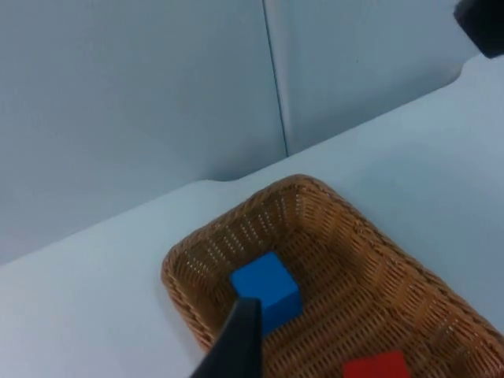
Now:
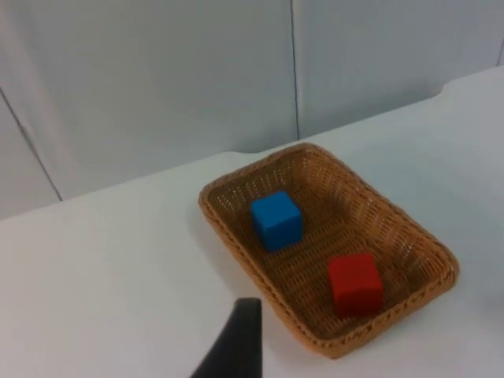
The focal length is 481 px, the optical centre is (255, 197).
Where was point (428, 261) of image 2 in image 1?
[477, 350]
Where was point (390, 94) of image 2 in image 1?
[398, 84]
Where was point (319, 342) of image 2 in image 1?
out of view
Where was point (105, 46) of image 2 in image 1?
[8, 79]
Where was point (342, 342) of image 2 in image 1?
out of view
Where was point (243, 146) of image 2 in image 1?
[219, 171]
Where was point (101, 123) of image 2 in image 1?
[24, 173]
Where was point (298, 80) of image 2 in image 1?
[280, 85]
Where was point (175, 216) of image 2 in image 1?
[137, 281]
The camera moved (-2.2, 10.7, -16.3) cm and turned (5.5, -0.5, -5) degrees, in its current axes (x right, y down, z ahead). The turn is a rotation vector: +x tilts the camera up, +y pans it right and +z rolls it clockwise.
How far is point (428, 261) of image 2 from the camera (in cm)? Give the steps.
Same point in image 1: (477, 350)
Lens distortion: small
Corrected for the turn = (477, 350) rotated by (-5.5, 0.5, 5) degrees = (474, 423)
Disparity in y = 423 - 261 = 162 px
Pixels from centre = 423 - 197 = 226 px
Depth = (focal length * move down - pixels from centre * move ahead) / disparity = (481 * 10.7 - 226 * (-16.3)) / 162 = (5146.7 - (-3683.8)) / 162 = 8830.5 / 162 = 54.5 cm
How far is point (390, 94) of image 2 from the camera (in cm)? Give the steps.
Same point in image 1: (398, 84)
Lens distortion: small
Corrected for the turn = (398, 84) rotated by (-5.5, 0.5, 5) degrees = (407, 144)
Disparity in y = 144 - 94 = 50 px
Pixels from centre = 144 - 197 = -53 px
Depth = (focal length * move down - pixels from centre * move ahead) / disparity = (481 * 10.7 - (-53) * (-16.3)) / 50 = (5146.7 - 863.9) / 50 = 4282.8 / 50 = 85.7 cm
